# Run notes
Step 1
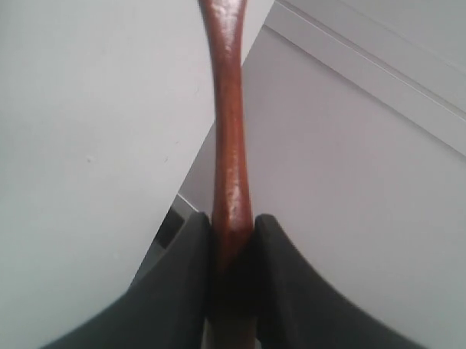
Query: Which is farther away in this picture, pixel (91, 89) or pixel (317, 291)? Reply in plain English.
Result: Pixel (91, 89) is farther.
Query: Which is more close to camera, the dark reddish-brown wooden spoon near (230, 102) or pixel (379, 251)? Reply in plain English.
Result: Looks like the dark reddish-brown wooden spoon near (230, 102).
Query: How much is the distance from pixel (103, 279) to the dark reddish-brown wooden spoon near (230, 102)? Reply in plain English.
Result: About 43.1 cm, straight-line.
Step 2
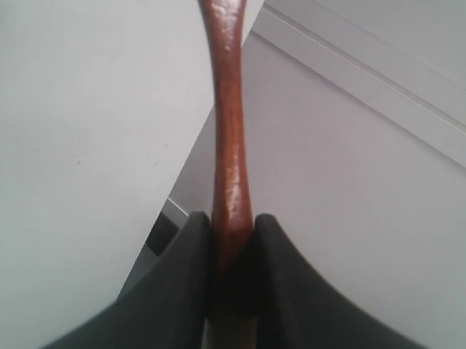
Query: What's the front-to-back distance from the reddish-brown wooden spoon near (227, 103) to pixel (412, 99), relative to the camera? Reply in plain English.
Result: Something like 58.2 cm.
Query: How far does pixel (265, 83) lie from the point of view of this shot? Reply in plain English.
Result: Approximately 80.2 cm.
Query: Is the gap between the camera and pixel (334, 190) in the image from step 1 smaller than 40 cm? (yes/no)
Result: no
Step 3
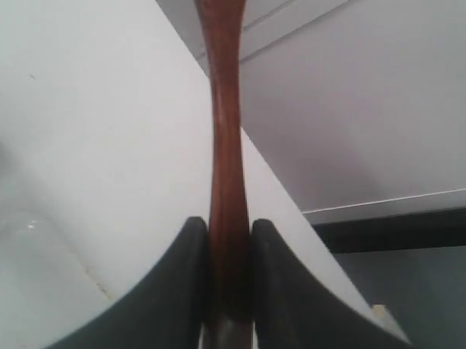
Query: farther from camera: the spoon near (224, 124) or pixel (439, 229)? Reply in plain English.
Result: I'd go with pixel (439, 229).
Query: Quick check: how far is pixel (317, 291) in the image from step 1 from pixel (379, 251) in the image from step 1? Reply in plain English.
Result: roughly 79.1 cm
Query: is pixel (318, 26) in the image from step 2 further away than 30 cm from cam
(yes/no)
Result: yes
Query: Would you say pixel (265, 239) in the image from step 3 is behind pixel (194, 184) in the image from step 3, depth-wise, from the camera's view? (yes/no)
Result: no
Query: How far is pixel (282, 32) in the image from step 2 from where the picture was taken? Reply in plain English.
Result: 75.5 cm from the camera.
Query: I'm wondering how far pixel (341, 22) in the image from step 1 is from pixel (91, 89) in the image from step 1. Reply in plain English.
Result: Roughly 57.3 cm.
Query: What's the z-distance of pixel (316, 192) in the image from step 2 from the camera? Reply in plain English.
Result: Maybe 82.5 cm.
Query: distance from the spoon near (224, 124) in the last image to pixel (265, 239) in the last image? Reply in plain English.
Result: I get 3.4 cm.
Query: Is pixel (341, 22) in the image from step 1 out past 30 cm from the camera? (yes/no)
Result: yes
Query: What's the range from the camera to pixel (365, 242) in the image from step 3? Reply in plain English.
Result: Approximately 115.0 cm.
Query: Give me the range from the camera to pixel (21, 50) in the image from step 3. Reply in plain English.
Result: The camera is 39.5 cm from pixel (21, 50) in the image from step 3.
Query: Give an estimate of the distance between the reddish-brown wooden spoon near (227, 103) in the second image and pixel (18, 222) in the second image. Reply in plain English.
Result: 26.6 cm
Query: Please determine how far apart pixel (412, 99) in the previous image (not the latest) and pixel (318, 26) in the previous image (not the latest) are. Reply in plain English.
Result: It's about 22.4 cm.
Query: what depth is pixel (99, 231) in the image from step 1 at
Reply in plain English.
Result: The depth is 40.1 cm.
